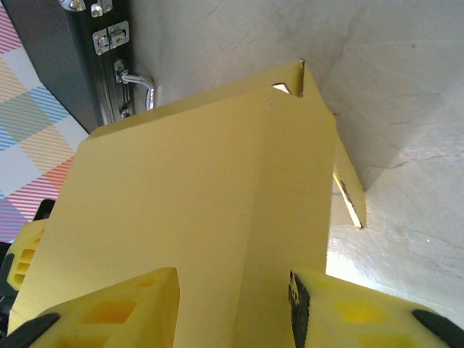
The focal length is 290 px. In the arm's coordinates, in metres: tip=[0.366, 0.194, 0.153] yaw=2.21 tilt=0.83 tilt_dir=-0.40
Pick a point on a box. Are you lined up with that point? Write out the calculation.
Box: at (203, 202)
Spot straight below the gripper: (267, 246)
Gap right in the picture ≈ -0.032 m
Gap up in the picture ≈ -0.003 m
Picture right, in the arm's axes = (cos(yaw), sin(yaw)) = (cos(2.21), sin(2.21)) = (-0.597, 0.803)
Picture up, in the arm's axes = (-sin(yaw), cos(yaw)) = (-0.803, -0.597)
Move = gap right × picture right + gap up × picture up = -0.032 × (-0.597, 0.803) + (-0.003) × (-0.803, -0.597) = (0.022, -0.024) m
Goal = tip + move = (0.366, 0.194) + (0.022, -0.024) = (0.388, 0.170) m
Distance to move = √(0.022² + (-0.024)²) = 0.033 m
Lined up (within 0.02 m)? 0.033 ≥ 0.02, so no
